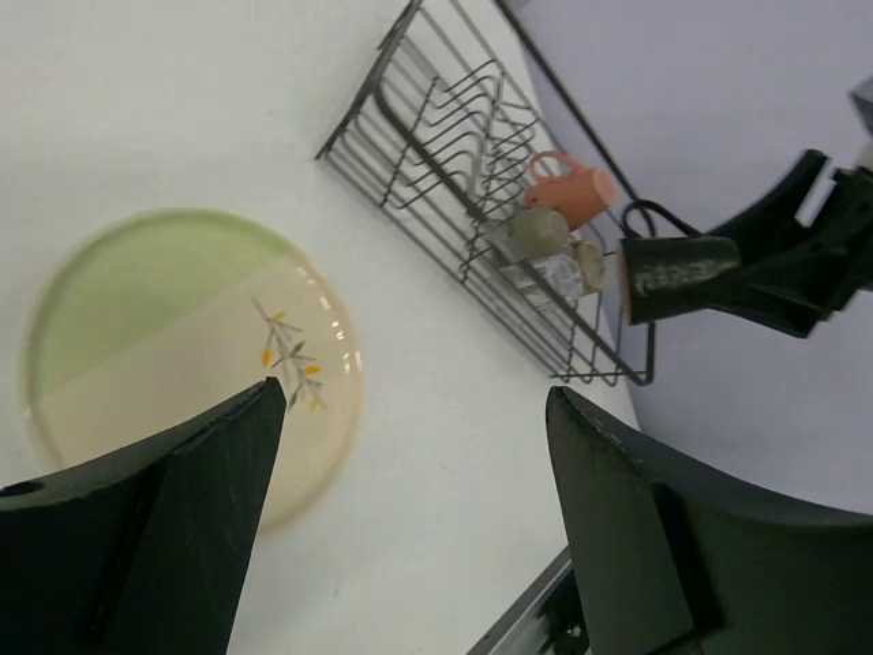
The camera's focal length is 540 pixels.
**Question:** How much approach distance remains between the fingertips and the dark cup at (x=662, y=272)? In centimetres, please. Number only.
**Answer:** 19.8

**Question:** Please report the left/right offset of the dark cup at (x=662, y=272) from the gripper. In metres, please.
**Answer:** 0.168 right

